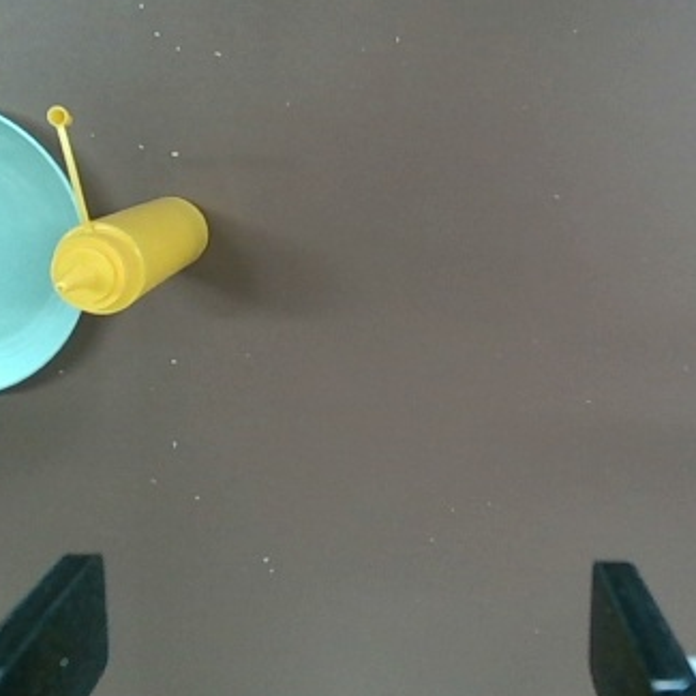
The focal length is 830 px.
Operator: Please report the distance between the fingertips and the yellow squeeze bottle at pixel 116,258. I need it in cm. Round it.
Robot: 28 cm
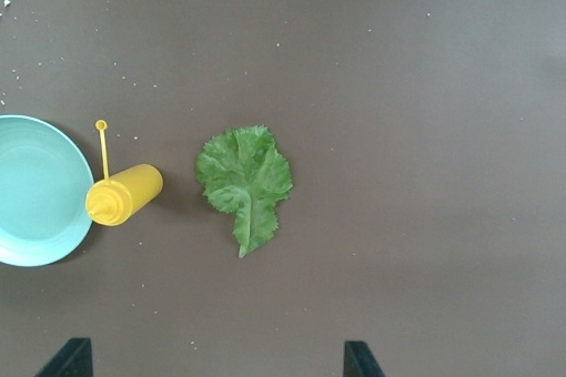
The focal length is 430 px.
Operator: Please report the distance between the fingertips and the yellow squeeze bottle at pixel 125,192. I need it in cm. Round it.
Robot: 29 cm
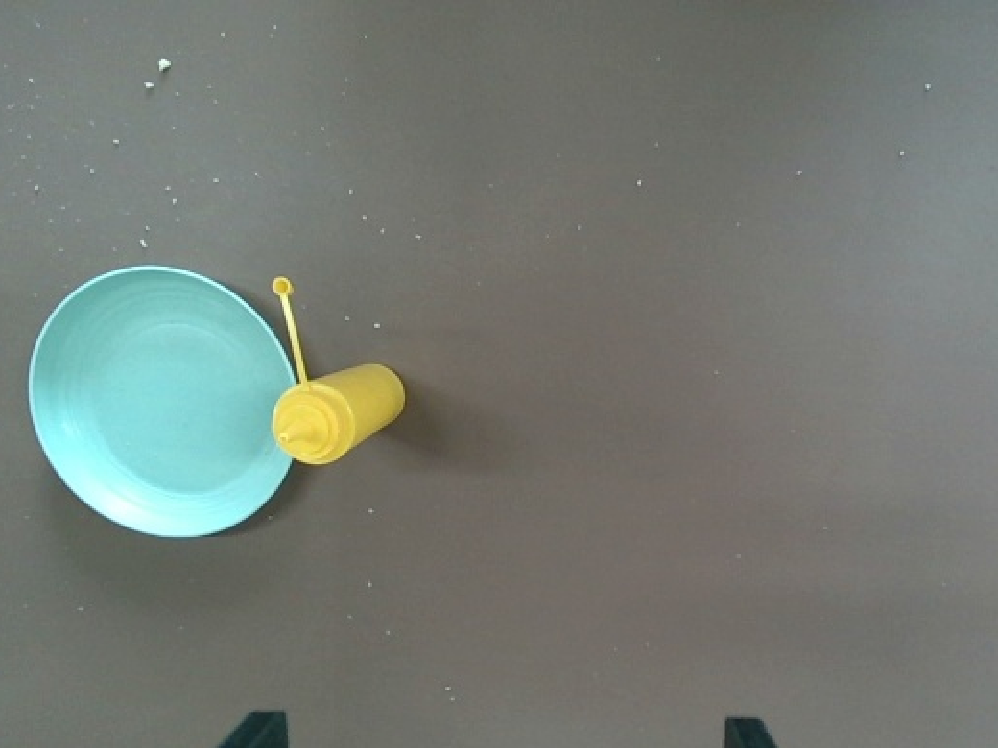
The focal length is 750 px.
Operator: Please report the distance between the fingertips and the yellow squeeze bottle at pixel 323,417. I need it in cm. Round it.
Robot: 28 cm
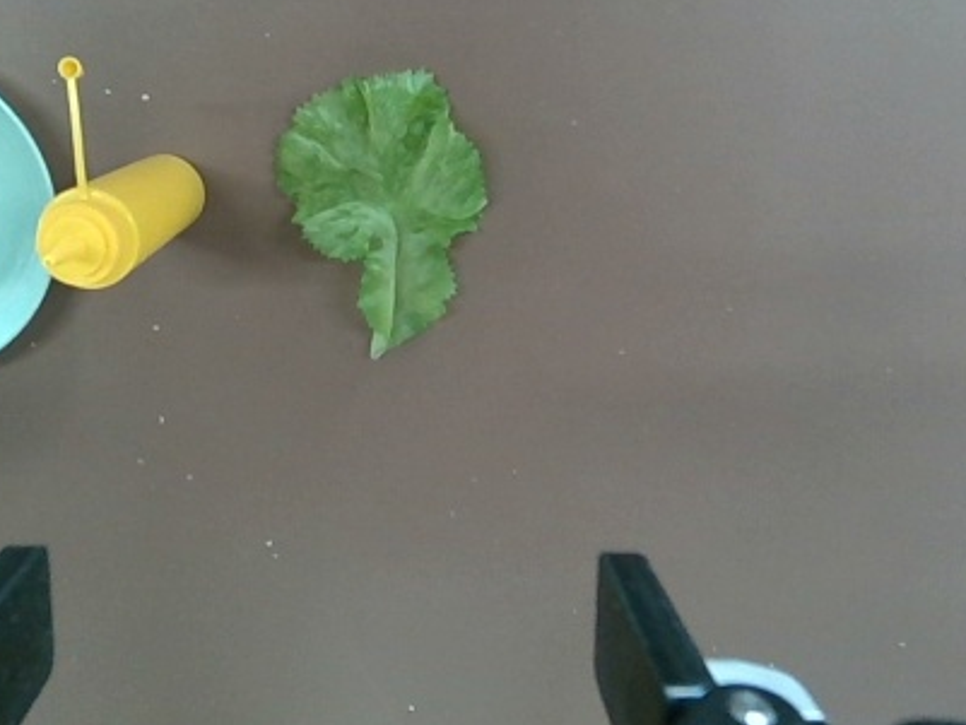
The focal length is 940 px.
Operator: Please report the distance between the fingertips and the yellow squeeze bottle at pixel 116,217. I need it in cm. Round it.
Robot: 29 cm
